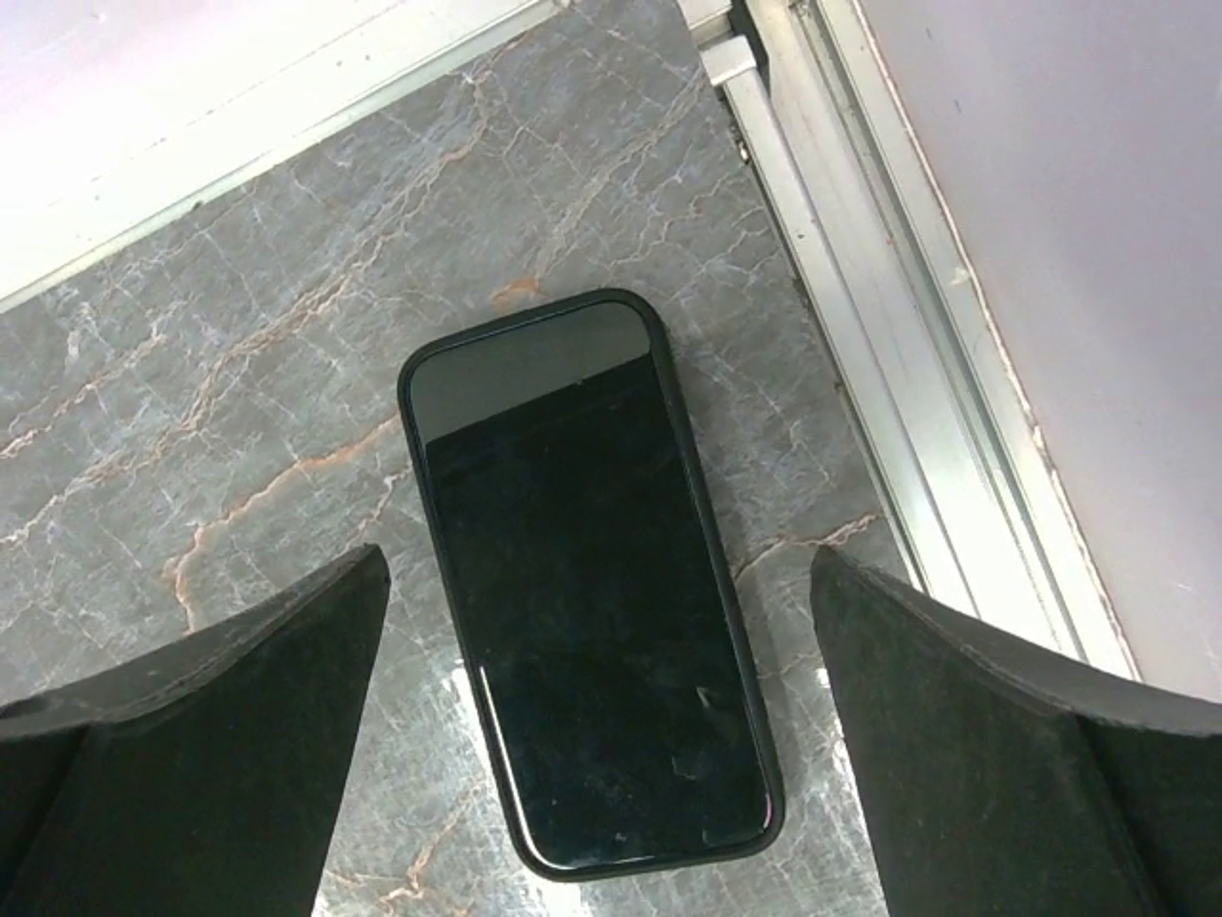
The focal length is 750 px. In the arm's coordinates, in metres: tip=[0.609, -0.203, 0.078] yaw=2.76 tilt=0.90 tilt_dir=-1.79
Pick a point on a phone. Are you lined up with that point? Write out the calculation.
Phone: pixel (596, 612)
Spot straight below the gripper: (635, 543)
Error right in the image ≈ -0.011 m
Error up in the image ≈ -0.019 m
Image right, in the arm's axes = (cos(yaw), sin(yaw)) = (cos(2.76), sin(2.76)) = (-0.928, 0.372)
Image up, in the arm's axes = (-sin(yaw), cos(yaw)) = (-0.372, -0.928)
Move = error right × image right + error up × image up = -0.011 × (-0.928, 0.372) + (-0.019) × (-0.372, -0.928) = (0.017, 0.014) m
Goal = tip + move = (0.609, -0.203) + (0.017, 0.014) = (0.626, -0.189) m
Length of the move = √(0.017² + 0.014²) = 0.022 m
Lined up (within 0.02 m)? 0.022 ≥ 0.02, so no
